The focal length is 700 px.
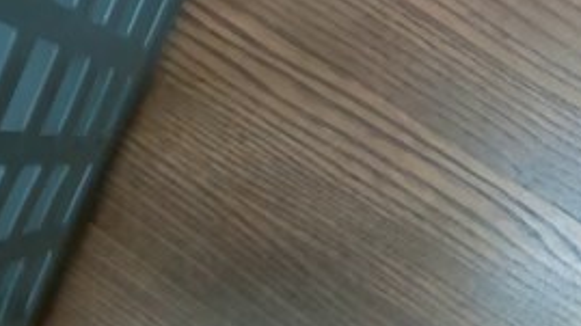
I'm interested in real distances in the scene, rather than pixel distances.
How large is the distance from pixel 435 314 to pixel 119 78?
6.13 inches

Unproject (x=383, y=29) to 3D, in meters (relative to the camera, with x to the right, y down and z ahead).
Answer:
(0.040, -0.056, 0.300)

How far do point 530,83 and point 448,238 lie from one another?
0.240 feet

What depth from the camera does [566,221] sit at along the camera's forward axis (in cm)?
28.1

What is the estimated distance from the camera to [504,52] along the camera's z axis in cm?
29.0

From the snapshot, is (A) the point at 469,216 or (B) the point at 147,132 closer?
(A) the point at 469,216

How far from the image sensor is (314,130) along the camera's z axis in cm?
30.3

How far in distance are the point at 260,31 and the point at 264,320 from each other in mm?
124

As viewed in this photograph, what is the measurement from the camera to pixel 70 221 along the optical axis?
28.1 cm

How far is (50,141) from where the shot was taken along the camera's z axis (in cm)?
22.9

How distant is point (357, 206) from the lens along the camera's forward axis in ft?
0.978

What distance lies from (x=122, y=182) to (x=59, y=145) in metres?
0.082

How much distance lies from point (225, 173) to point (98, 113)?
0.069 m

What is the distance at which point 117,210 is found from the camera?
318 millimetres

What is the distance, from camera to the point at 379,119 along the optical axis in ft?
0.978

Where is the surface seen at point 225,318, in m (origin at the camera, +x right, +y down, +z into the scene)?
(-0.028, 0.068, 0.306)

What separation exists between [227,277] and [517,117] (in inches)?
5.55

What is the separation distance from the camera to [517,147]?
0.287 metres

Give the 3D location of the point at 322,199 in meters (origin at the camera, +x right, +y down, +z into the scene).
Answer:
(0.015, 0.016, 0.301)

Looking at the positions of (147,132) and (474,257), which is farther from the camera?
(147,132)
